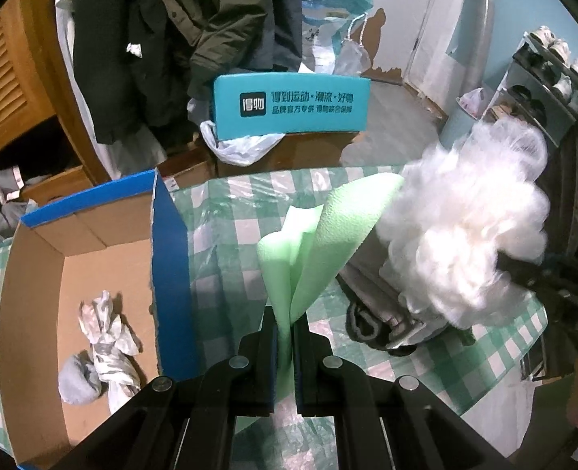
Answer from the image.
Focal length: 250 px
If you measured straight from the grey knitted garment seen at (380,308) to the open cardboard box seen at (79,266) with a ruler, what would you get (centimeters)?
39.2 centimeters.
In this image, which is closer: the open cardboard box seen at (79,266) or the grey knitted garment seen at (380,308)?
The grey knitted garment.
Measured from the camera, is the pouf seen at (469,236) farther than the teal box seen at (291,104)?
No.
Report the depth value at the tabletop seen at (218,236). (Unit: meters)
0.287 meters.
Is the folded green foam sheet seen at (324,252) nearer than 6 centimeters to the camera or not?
No.
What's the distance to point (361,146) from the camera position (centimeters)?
102.1 centimeters.
